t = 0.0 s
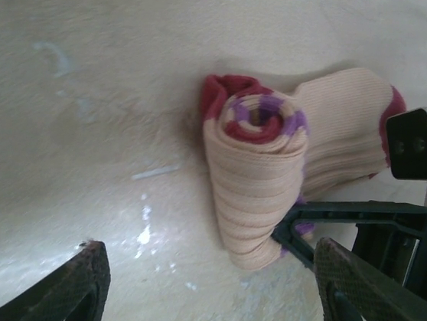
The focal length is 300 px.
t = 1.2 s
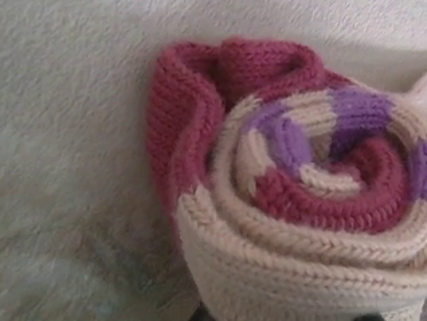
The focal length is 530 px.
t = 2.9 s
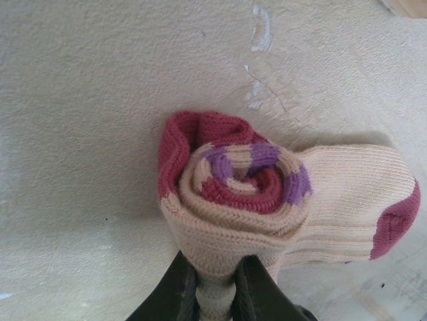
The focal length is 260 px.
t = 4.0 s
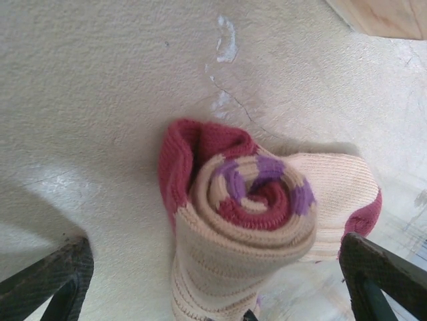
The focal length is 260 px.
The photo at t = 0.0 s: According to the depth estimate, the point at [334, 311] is 8.3 centimeters from the camera.
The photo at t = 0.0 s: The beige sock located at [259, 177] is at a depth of 13.5 centimeters.
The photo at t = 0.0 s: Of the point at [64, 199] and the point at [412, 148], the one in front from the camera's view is the point at [64, 199].
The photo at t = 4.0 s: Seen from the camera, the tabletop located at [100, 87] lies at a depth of 7.6 centimeters.
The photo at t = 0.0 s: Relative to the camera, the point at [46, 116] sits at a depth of 11.5 centimeters.
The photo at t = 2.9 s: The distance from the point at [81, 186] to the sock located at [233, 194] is 5.1 centimeters.
